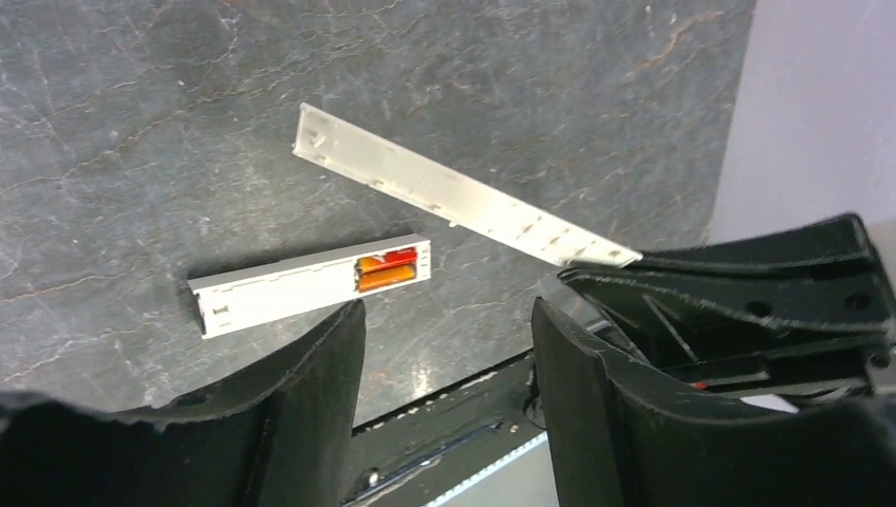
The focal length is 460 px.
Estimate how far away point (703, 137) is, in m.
0.567
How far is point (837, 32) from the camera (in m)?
0.529
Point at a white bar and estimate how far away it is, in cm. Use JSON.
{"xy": [334, 145], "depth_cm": 17.1}
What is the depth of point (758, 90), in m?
0.596
